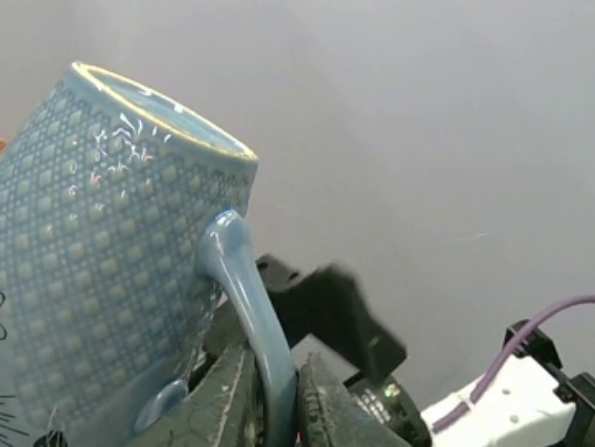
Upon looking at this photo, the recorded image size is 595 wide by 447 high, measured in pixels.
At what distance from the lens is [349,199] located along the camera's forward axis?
783 mm

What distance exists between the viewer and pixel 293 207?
31.77 inches

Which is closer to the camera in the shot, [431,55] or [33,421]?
[33,421]

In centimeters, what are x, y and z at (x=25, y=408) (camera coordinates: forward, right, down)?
(13.2, -5.8, 3.9)

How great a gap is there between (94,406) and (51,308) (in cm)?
2.3

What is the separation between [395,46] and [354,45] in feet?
0.14

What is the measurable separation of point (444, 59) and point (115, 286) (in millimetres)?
623

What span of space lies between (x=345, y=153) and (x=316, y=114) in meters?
0.06

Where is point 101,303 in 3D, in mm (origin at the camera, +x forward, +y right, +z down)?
(132, -41, 17)

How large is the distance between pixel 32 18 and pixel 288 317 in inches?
25.82

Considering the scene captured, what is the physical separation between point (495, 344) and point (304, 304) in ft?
1.94

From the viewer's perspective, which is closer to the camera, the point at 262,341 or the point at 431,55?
the point at 262,341

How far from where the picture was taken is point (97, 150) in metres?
0.13

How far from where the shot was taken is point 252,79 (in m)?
0.76

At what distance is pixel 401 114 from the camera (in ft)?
2.39

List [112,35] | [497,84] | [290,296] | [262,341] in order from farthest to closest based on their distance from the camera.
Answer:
[112,35] → [497,84] → [290,296] → [262,341]

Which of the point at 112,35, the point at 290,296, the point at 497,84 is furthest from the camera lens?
the point at 112,35

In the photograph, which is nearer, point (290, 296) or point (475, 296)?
point (290, 296)

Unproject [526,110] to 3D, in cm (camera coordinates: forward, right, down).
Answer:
(69.4, 24.1, -11.8)

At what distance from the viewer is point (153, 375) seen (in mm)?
142

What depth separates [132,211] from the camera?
13.2 cm

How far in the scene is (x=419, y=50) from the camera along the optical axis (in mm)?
698

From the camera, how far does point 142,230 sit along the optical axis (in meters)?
0.13
